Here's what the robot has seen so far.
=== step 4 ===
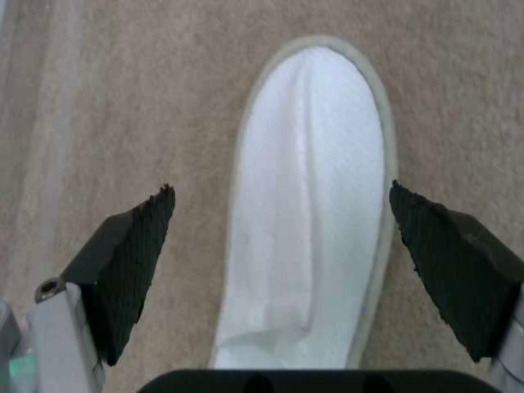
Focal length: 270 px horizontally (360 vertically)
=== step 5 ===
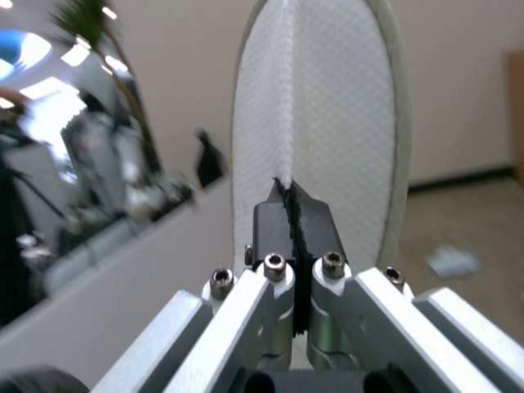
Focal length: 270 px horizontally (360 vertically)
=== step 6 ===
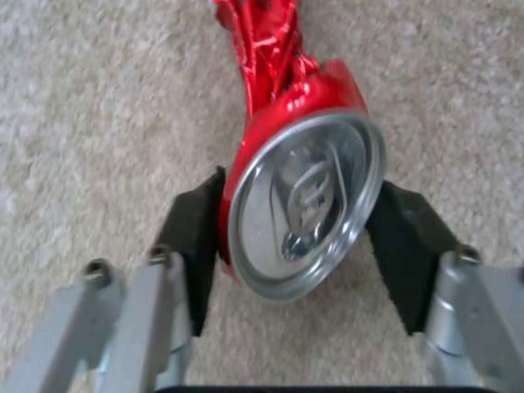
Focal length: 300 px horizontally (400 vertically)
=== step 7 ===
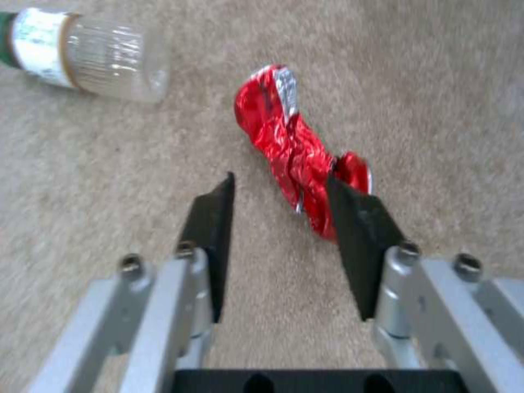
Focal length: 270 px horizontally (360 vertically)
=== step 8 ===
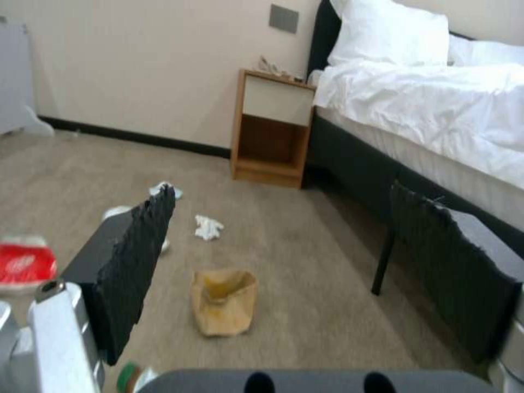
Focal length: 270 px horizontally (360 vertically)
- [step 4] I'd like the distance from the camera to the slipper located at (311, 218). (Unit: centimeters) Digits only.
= 14.9
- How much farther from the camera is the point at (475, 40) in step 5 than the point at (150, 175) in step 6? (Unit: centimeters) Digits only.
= 104.4
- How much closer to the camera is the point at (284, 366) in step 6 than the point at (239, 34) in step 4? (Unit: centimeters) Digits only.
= 10.7
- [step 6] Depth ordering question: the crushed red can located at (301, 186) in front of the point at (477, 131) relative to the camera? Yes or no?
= yes
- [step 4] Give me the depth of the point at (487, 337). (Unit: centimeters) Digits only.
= 7.6
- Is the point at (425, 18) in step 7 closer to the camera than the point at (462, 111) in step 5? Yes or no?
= yes
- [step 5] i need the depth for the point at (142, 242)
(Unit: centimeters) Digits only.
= 84.3
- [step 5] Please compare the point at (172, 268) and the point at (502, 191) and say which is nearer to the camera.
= point at (172, 268)
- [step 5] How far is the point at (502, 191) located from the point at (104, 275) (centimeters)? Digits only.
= 160.0
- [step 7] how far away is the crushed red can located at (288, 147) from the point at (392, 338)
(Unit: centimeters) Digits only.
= 11.7
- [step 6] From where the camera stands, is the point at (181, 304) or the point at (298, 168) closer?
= point at (181, 304)
